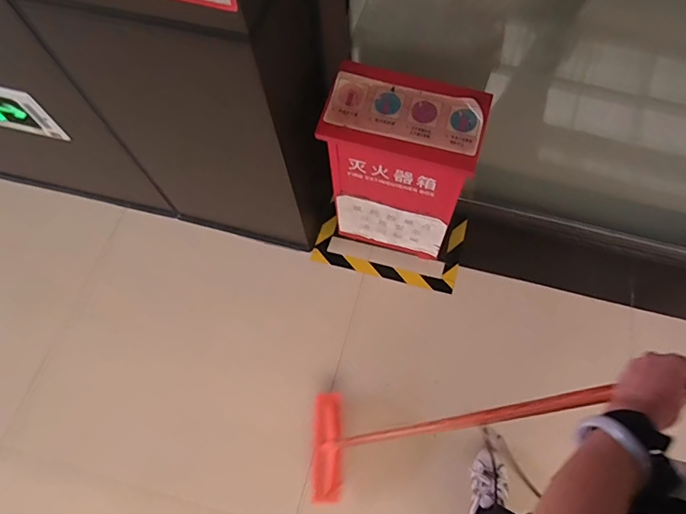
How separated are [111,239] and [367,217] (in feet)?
4.21

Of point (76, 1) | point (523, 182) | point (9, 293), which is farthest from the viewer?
point (9, 293)

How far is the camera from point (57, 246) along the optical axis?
2.07 meters

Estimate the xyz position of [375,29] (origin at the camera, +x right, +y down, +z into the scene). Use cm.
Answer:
(7.7, -52.4, 105.7)

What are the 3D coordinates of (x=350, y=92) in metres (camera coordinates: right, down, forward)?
(0.020, -0.358, 1.003)

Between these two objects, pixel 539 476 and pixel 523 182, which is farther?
pixel 523 182

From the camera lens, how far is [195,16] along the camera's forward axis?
74.2 centimetres

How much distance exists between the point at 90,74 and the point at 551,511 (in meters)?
1.10

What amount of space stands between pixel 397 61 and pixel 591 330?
93.2 cm

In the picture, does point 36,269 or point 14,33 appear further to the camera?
point 36,269

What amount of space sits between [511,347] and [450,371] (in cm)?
19.7

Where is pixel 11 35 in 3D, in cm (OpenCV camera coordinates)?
(-62.5, -42.1, 92.3)

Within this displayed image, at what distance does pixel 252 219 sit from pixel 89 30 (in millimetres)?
676

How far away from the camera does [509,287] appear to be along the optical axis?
1.37 m

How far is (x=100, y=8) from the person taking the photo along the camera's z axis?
810 millimetres

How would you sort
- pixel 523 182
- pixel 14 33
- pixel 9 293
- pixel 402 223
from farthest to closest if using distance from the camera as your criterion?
pixel 9 293 → pixel 523 182 → pixel 402 223 → pixel 14 33

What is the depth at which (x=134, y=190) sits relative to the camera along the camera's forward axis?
1.47m

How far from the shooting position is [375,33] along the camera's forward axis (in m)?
1.06

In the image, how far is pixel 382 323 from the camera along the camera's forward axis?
1397 millimetres

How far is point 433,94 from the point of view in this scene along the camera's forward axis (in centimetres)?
98.8

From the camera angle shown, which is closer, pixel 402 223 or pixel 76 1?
pixel 76 1

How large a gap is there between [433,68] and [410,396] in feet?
2.86

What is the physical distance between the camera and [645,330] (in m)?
1.30
